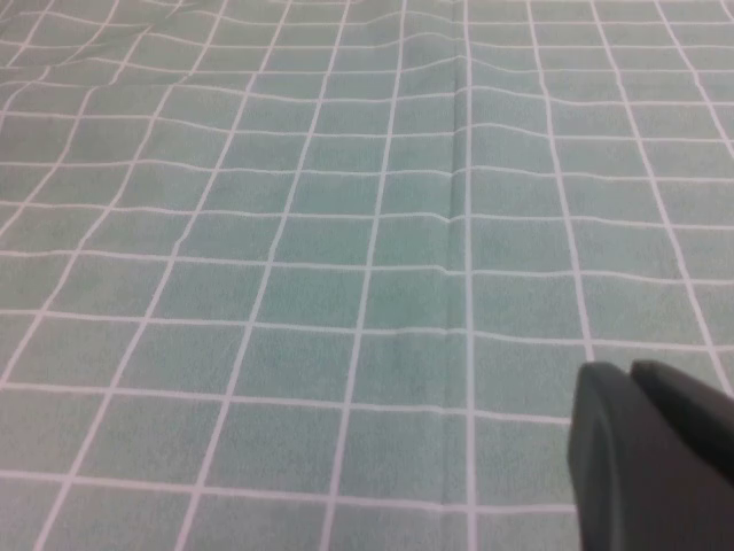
What distance separates the spot at 384,303 from the camera?
301 millimeters
need distance the spot at 384,303 to the spot at 551,57
248 millimeters
need distance the spot at 643,325 to the spot at 557,91
193 millimeters
